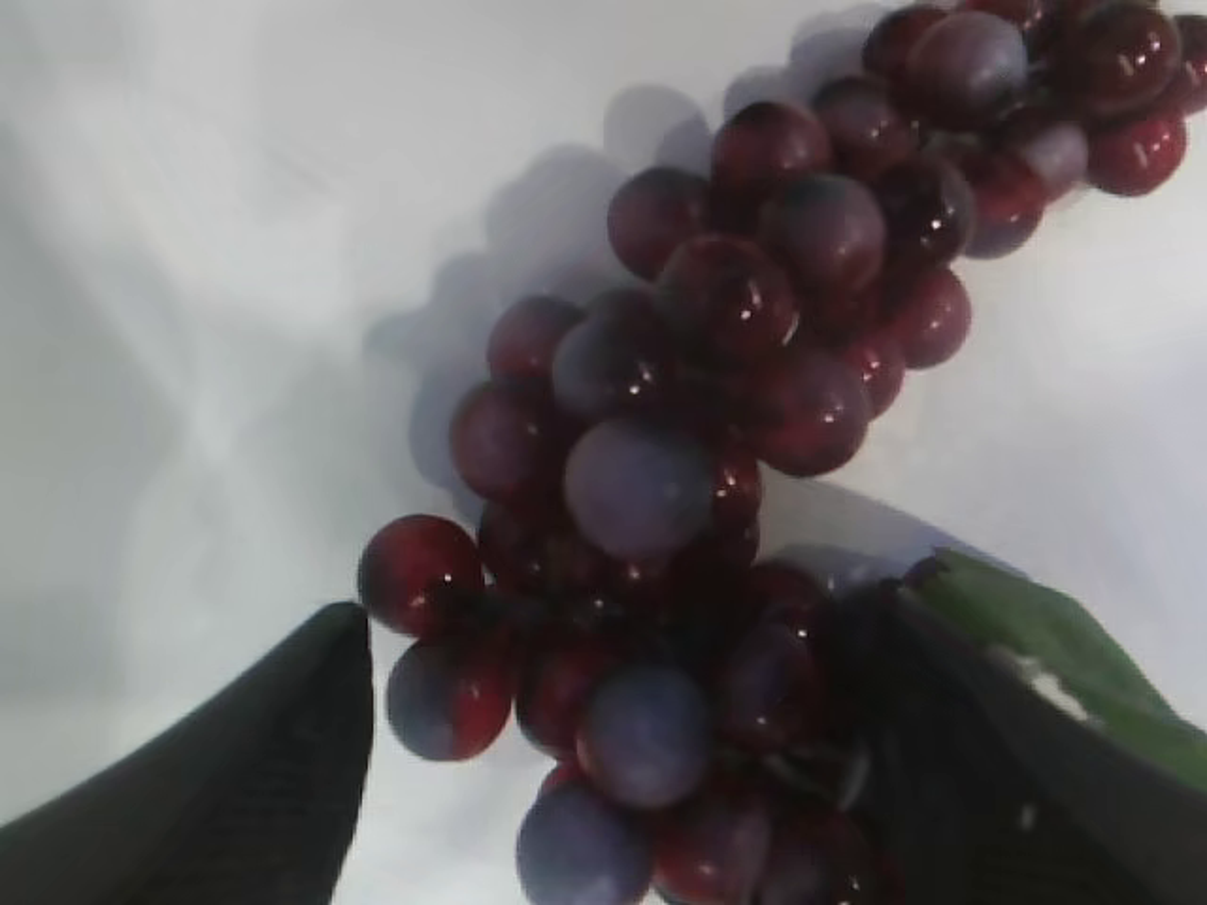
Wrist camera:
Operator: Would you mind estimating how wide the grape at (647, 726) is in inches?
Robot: about 0.6 in
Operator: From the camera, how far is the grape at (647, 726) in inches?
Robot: about 4.6 in
